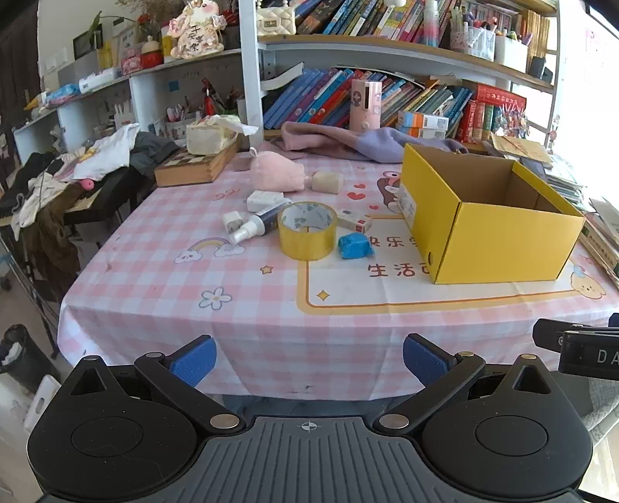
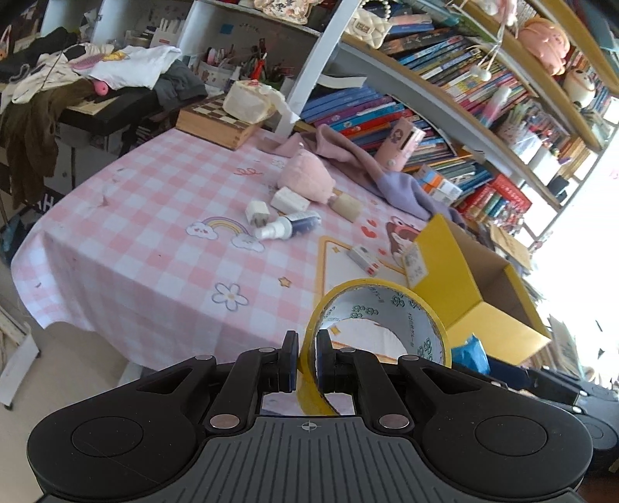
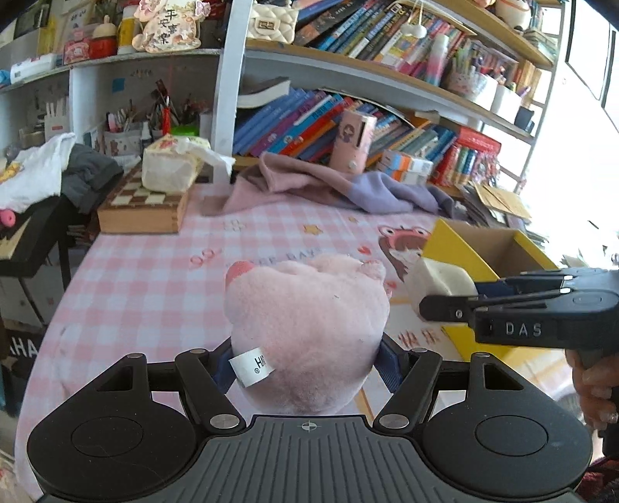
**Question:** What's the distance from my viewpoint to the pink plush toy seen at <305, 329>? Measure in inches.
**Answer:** Roughly 4.4 inches.

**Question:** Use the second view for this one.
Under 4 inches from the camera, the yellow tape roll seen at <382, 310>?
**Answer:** no

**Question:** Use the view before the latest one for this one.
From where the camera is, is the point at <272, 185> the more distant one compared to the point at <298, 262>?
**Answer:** yes

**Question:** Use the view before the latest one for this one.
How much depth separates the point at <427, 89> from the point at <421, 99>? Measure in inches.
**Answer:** 6.9 inches more distance.

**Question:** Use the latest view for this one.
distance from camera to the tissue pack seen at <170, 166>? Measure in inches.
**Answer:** The depth is 16.2 inches.

